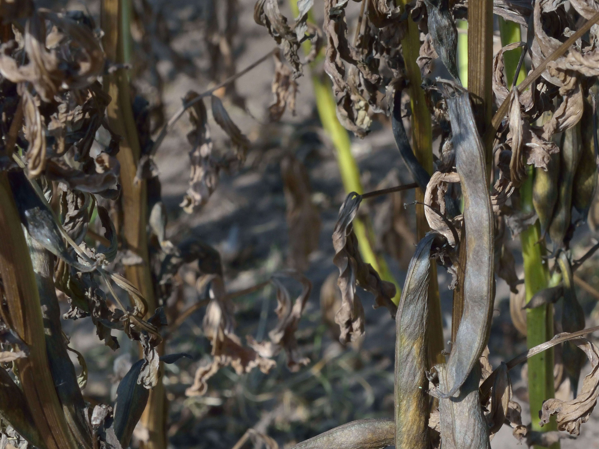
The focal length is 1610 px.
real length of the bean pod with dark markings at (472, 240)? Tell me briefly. Roughly 3.4 in.
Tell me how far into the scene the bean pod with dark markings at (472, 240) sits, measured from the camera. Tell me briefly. 17.7 in or so.
